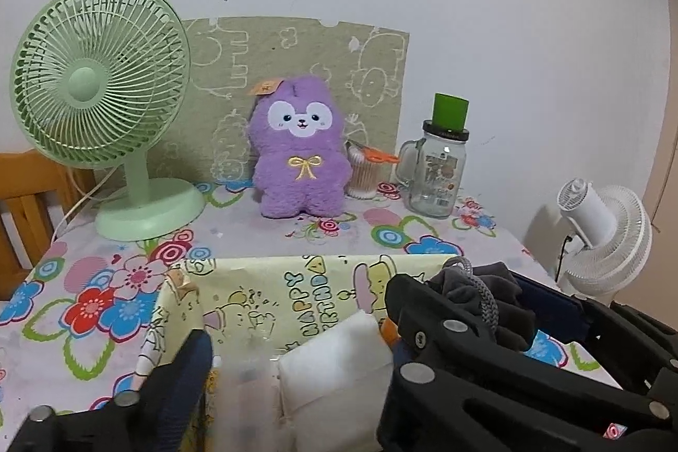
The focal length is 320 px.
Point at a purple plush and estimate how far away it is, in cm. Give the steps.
Location: (296, 128)
Edges: (256, 151), (342, 143)
Size in the image = √((342 - 256)² + (151 - 143)²) = 86 px
Real size ≈ 12.1 cm
Distance from the camera = focal length · real size / size in the image = 320 · 12.1 / 86 = 45.0 cm
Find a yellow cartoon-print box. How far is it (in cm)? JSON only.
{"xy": [287, 300], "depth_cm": 20.5}
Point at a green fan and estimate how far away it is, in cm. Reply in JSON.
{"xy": [102, 62], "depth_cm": 22.5}
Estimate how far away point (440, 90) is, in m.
0.492
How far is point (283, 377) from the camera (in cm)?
18.7
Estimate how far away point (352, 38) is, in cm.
43.3
